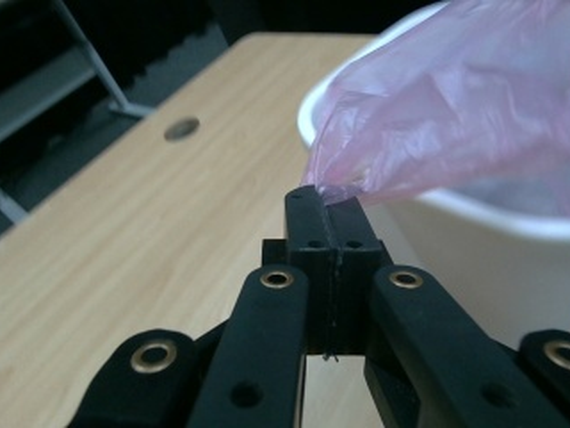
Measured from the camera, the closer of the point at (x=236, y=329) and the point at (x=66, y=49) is the point at (x=236, y=329).
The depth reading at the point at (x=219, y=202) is 380 mm.
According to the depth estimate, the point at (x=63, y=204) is 456 mm from the camera.
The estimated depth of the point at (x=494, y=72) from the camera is 130 mm.
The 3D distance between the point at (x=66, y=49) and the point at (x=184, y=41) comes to 773 mm.
